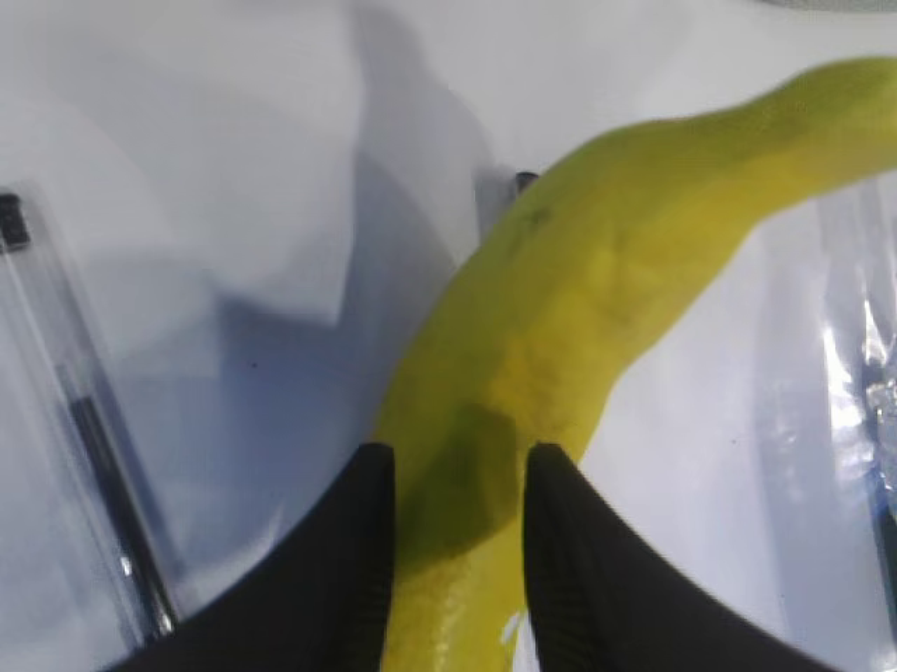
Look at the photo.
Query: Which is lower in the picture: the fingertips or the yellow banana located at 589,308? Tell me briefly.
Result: In the picture, the fingertips appear lower than the yellow banana located at 589,308.
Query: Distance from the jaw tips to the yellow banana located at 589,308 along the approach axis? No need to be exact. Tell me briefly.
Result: Roughly 6 millimeters.
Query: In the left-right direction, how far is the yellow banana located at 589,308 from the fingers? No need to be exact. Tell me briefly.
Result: Just about 21 millimeters to the right.
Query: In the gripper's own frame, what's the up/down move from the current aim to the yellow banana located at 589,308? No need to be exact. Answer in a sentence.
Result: You need 33 millimeters up.
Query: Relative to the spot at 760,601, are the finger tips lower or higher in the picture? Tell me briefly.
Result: The finger tips are higher in the picture.
